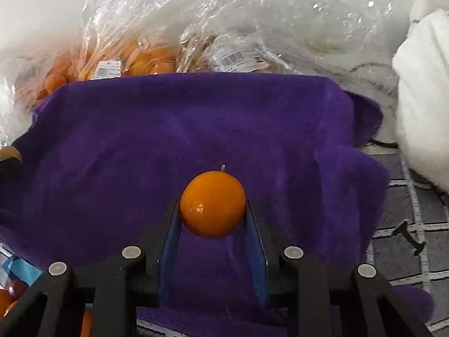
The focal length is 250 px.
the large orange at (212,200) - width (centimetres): 2.8
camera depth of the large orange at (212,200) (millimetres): 102
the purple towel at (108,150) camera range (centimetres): 23.0
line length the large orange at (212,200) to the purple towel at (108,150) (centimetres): 16.6
